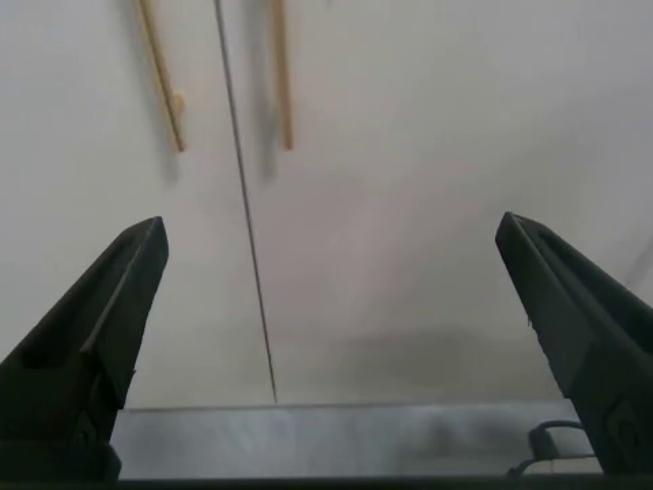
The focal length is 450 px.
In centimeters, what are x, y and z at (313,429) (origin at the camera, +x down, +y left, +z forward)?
(31.6, 2.3, 74.7)

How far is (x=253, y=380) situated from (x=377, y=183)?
1.165ft

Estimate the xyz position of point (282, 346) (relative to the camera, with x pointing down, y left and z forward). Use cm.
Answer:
(12.6, 5.5, 54.2)

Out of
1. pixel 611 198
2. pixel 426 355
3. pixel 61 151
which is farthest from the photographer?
pixel 426 355

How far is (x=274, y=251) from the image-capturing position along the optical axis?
0.419 m

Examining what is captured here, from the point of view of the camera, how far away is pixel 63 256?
0.389 metres

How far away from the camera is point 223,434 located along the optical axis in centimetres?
73.3

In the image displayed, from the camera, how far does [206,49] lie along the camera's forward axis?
281 mm

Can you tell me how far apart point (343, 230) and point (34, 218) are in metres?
0.268

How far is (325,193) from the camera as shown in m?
0.377

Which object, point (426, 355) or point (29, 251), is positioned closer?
point (29, 251)

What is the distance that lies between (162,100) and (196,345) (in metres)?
0.325

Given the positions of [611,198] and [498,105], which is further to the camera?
[611,198]

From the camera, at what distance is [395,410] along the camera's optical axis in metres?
0.775

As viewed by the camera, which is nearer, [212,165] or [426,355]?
[212,165]

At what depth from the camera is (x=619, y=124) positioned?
0.356m

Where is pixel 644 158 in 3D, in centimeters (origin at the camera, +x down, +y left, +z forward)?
(-7.4, -27.1, 38.4)

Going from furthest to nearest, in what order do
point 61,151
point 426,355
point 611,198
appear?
point 426,355, point 611,198, point 61,151

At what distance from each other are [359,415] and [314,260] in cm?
44.2

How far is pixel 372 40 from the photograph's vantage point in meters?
0.289

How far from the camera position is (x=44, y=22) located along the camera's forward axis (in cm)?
25.5

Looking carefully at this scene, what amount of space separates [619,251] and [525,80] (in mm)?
255

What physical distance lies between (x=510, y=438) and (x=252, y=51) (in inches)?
29.03
